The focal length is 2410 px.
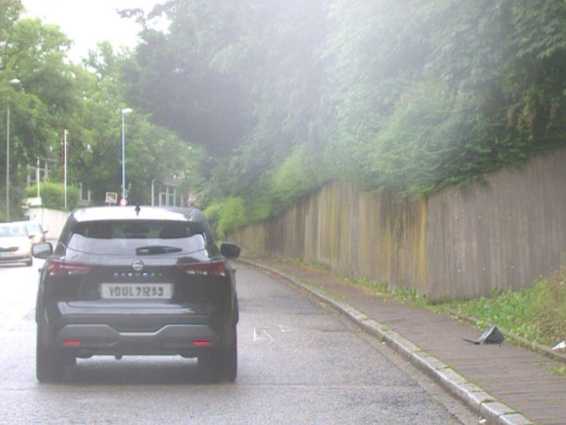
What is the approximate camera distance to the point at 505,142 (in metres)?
38.0

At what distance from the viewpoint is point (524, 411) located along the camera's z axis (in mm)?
17606

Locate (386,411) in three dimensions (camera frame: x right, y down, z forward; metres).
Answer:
(0.81, 1.55, 18.83)

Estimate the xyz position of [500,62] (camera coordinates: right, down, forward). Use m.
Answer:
(3.02, -2.07, 33.64)

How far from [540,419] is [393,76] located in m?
26.1

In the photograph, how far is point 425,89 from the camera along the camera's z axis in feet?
135

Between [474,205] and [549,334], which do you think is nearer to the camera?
[549,334]

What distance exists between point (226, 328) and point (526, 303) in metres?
10.8

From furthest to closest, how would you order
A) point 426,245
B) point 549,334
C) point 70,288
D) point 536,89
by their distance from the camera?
1. point 426,245
2. point 536,89
3. point 549,334
4. point 70,288

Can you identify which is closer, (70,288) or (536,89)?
(70,288)

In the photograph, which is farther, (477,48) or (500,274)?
(500,274)

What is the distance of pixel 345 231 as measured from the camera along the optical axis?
216 ft

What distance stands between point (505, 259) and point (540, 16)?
19.3 ft

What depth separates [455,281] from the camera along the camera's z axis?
3779cm

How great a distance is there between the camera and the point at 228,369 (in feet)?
69.1

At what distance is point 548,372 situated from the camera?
2195cm

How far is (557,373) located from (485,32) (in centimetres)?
1309

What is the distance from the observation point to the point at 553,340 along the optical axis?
24866 millimetres

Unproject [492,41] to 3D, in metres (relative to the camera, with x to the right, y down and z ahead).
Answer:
(2.93, -2.39, 33.87)

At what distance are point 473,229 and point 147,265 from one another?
692 inches

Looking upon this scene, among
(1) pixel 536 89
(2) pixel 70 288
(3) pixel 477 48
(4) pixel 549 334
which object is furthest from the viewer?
(1) pixel 536 89

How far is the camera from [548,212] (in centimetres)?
3790

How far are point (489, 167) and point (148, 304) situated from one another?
58.3ft
